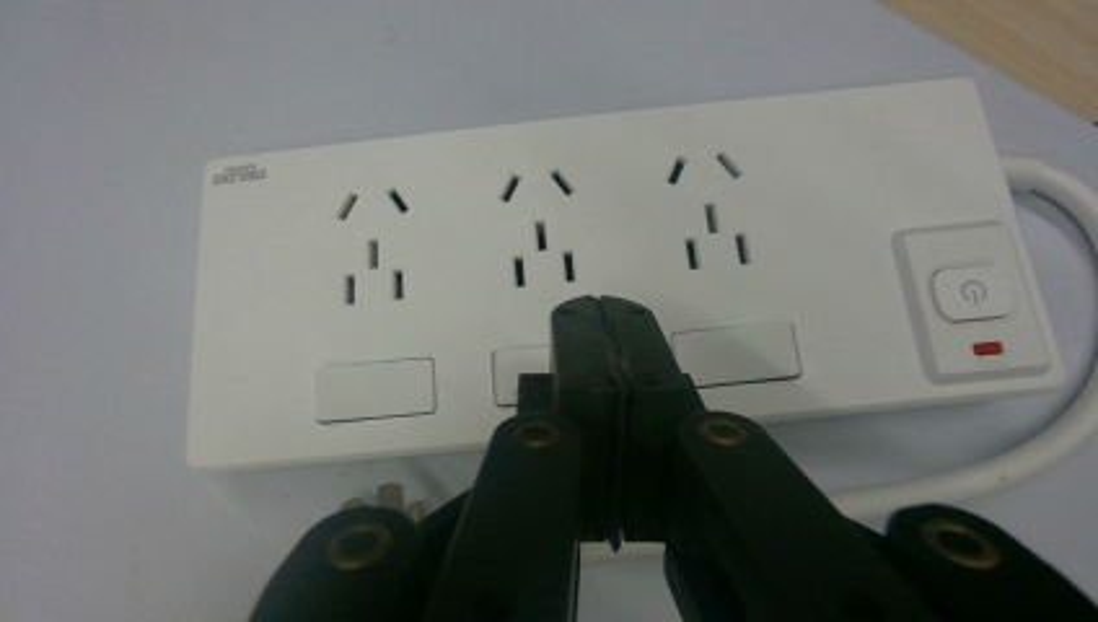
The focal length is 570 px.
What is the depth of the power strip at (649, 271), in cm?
14.6
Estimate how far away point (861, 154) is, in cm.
14.8
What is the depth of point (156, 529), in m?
0.159
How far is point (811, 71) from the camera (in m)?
0.183
